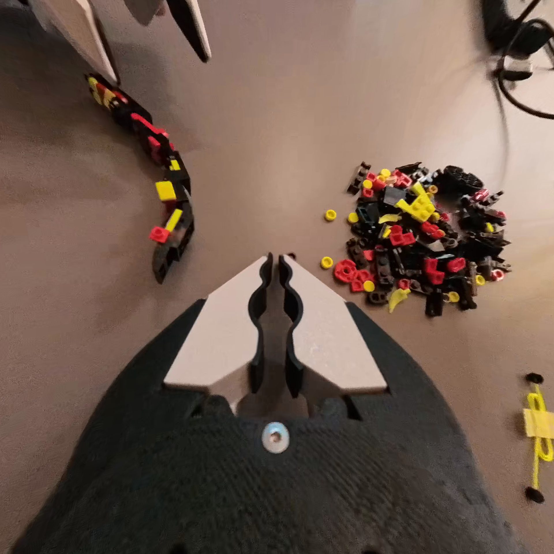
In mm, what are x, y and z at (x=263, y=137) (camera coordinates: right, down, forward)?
(-11, -110, 183)

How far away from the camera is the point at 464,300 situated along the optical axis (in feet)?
0.534

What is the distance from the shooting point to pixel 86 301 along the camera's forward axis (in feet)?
0.442

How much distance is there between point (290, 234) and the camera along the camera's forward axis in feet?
0.539

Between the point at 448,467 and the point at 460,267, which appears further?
the point at 460,267

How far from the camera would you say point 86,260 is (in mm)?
141

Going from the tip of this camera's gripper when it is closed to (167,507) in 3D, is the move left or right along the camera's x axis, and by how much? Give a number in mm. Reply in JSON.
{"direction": "left", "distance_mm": 19}

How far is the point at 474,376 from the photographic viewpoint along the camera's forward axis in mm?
154

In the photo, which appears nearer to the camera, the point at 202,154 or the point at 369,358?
the point at 369,358

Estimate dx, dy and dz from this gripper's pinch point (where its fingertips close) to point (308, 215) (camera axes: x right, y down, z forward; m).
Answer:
(0.023, -0.030, 0.017)

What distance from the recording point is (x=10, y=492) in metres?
0.108

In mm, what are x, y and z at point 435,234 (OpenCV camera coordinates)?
(113, -30, 165)

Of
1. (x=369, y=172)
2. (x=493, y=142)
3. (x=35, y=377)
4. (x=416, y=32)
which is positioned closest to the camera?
(x=35, y=377)

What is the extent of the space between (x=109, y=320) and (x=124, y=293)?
0.017 m

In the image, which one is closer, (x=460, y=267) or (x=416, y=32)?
(x=460, y=267)

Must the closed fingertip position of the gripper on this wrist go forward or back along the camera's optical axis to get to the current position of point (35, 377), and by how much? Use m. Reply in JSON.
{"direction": "back", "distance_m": 0.031}

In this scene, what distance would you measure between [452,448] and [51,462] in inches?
6.68

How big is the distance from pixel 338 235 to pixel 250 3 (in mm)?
248

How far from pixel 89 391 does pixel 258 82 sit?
0.828 ft

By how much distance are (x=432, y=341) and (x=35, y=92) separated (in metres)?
0.329

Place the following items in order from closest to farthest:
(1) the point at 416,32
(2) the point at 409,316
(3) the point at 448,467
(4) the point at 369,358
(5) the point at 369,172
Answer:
(3) the point at 448,467
(4) the point at 369,358
(2) the point at 409,316
(5) the point at 369,172
(1) the point at 416,32

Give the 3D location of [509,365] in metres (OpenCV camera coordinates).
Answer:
(0.160, 0.061, 0.160)

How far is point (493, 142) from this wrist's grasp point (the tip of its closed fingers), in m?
0.239

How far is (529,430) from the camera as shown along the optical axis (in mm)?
145

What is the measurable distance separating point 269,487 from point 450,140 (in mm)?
282

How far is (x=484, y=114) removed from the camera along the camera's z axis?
0.226 metres

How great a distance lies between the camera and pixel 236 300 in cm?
9.5
